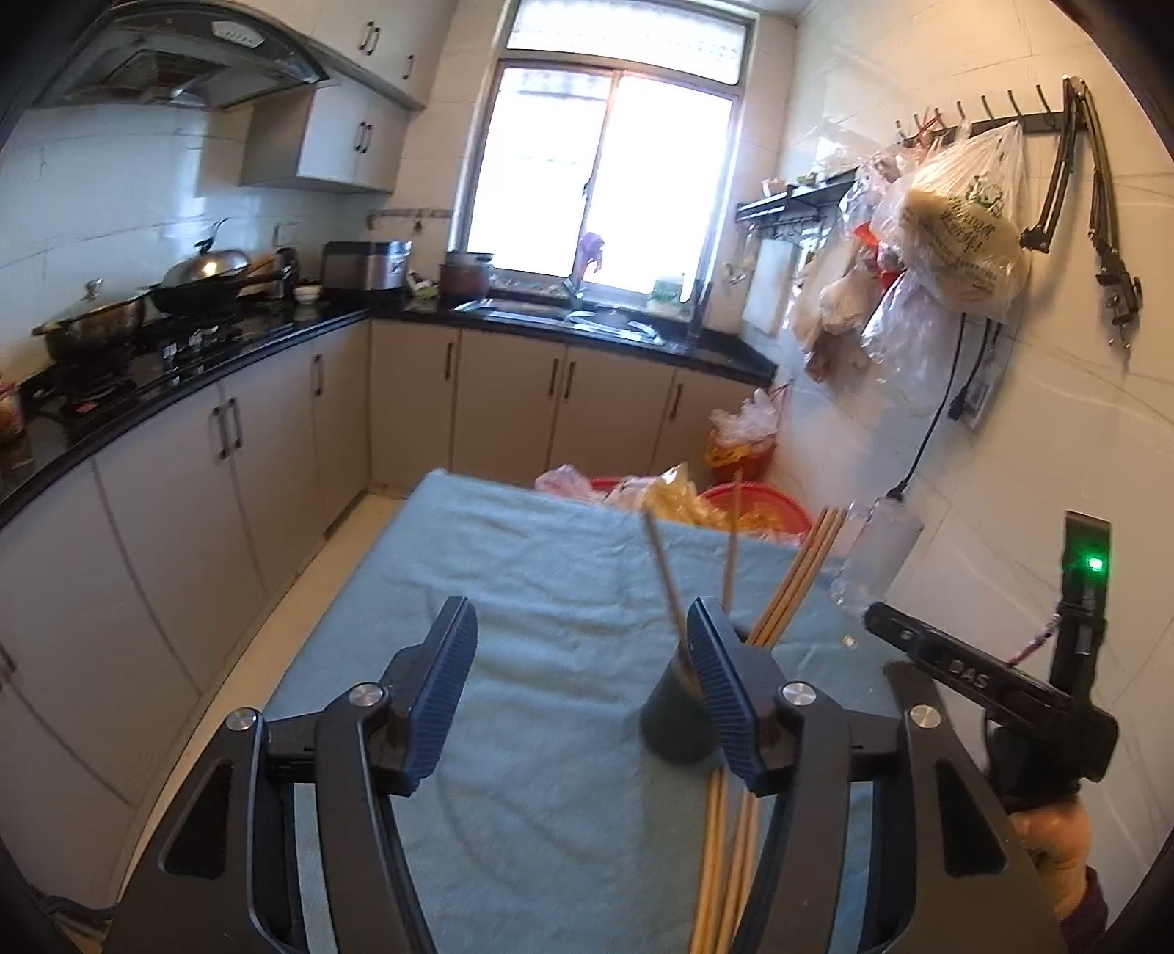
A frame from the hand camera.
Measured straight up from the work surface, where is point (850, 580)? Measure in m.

0.041 metres

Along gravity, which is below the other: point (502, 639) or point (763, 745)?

point (502, 639)

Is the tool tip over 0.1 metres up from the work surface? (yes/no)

yes

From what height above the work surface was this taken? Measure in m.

0.336 metres

